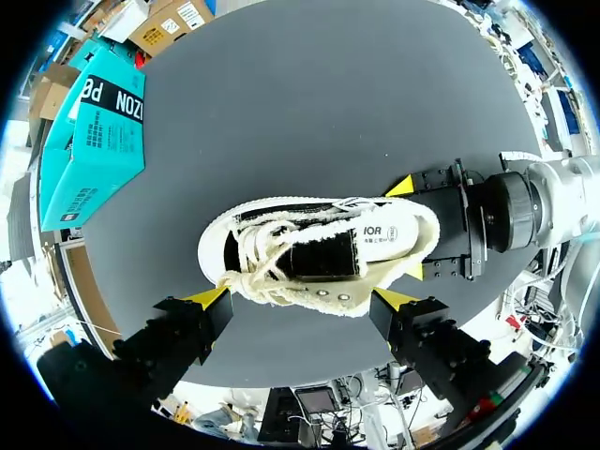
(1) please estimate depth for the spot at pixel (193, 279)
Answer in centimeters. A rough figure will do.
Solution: Approximately 25 centimeters.
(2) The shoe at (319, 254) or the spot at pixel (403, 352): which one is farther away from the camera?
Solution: The shoe at (319, 254).
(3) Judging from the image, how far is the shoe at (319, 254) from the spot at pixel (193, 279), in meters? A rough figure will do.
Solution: Approximately 0.20 meters.
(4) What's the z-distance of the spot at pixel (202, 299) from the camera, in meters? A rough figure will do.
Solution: Approximately 0.08 meters.
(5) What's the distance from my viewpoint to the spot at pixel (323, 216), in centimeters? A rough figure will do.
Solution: Approximately 17 centimeters.
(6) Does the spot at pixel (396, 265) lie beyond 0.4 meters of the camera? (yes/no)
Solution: No.
